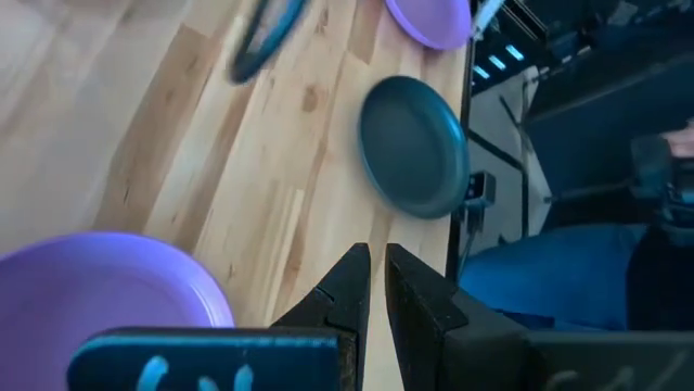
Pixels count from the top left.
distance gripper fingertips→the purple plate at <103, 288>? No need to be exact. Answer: 10 inches
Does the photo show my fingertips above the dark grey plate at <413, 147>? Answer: no
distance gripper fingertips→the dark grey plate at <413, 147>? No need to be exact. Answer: 16 inches
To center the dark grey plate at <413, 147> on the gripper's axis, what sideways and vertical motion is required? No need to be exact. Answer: 3 inches to the right / 2 inches down
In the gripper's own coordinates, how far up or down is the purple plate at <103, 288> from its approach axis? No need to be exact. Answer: 4 inches down
